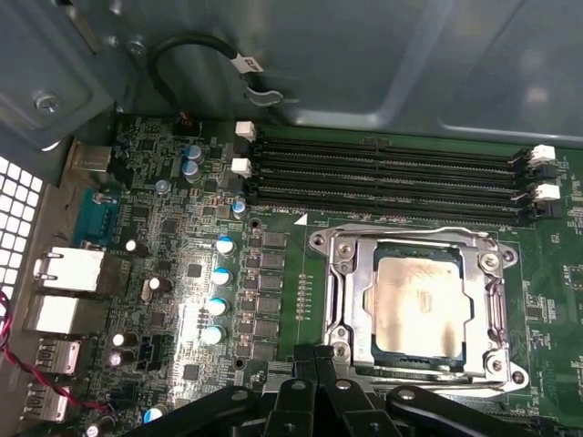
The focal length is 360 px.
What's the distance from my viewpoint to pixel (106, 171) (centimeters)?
It's roughly 16cm from the lens.
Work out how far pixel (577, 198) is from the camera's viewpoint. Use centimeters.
Roughly 19cm from the viewpoint.
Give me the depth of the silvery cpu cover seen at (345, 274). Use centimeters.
That's 17cm.
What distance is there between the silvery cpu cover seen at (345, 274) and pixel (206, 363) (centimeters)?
Somewhere around 8cm.
